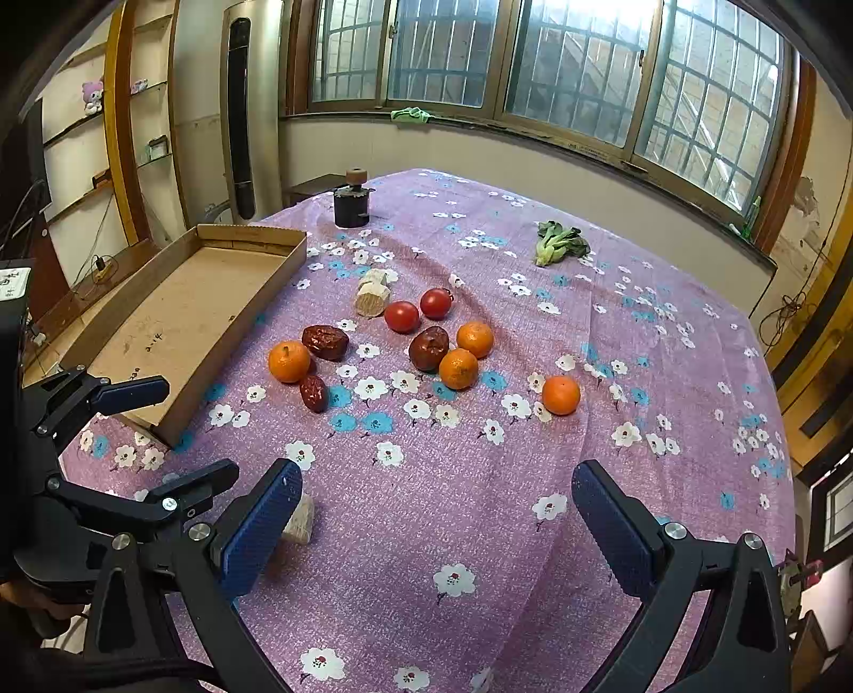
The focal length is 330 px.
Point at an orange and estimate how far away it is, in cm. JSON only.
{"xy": [457, 369], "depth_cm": 25.7}
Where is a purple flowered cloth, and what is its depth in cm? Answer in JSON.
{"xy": [451, 566], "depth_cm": 17.6}
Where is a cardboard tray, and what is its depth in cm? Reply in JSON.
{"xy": [176, 321], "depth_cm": 28.0}
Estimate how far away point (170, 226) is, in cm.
143.8
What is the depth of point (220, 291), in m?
0.324
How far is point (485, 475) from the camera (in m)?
0.220
